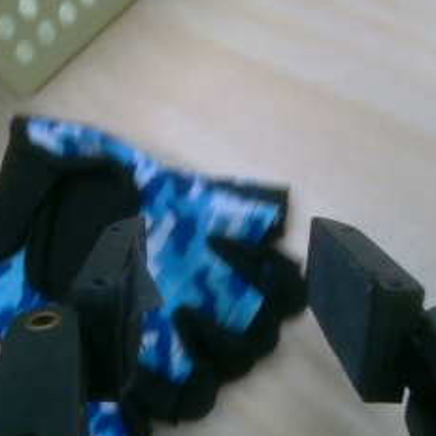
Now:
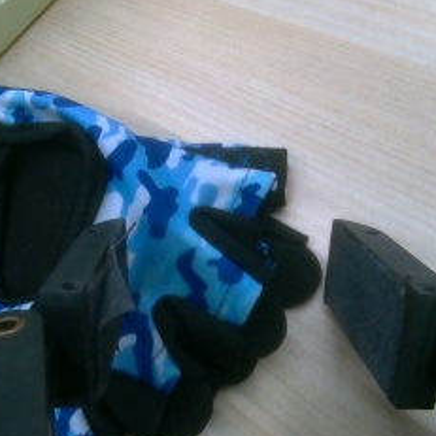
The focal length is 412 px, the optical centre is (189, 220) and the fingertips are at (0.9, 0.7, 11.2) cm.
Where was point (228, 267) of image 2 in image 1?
[235, 283]
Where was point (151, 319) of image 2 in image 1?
[171, 323]
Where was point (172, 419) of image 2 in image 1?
[184, 402]
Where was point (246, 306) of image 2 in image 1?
[248, 316]
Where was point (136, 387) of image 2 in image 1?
[155, 378]
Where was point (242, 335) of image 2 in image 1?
[243, 339]
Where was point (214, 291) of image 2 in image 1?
[222, 303]
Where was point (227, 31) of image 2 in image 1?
[245, 78]
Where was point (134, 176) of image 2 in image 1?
[162, 205]
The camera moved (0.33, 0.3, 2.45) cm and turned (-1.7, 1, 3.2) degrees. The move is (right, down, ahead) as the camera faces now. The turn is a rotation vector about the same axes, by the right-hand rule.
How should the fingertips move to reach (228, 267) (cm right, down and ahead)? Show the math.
In image 1: (235, 283)
Lens distortion: small
Corrected for the turn = (235, 283) rotated by (1.7, -1, -3.2) degrees = (231, 268)
Disparity in x = 231 - 228 = 3 px, too small to triangulate
Depth ≈ 10.8 cm
Right of the camera = (x - centre x) × depth / focal length = (228 - 189) × 10.8 / 412 = 1.0 cm
Down from the camera = (y - centre y) × depth / focal length = (267 - 220) × 10.8 / 412 = 1.2 cm
From the fingertips = (right, down, depth) - fingertips = (1.0, 1.2, 10.8) - (0.9, 0.7, 11.2) = (0.1, 0.5, -0.4) cm
Between the fingers? yes
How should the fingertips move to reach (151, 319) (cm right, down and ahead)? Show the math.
In image 1: (171, 323)
Lens distortion: small
Corrected for the turn = (171, 323) rotated by (1.7, -1, -3.2) degrees = (169, 311)
Disparity in x = 169 - 151 = 18 px
Pixels from centre = 169 - 189 = -20 px
Depth = (focal length × move right - pixels from centre × move ahead) / disparity = (412 × 0.33 - (-20) × 2.45) / 18 = (135.96 - (-49)) / 18 = 184.96 / 18 = 10.3 cm
Right of the camera = (x - centre x) × depth / focal length = (151 - 189) × 10.3 / 412 = -1.0 cm
Down from the camera = (y - centre y) × depth / focal length = (319 - 220) × 10.3 / 412 = 2.5 cm
From the fingertips = (right, down, depth) - fingertips = (-1.0, 2.5, 10.3) - (0.9, 0.7, 11.2) = (-1.9, 1.8, -0.9) cm
Between the fingers? maybe
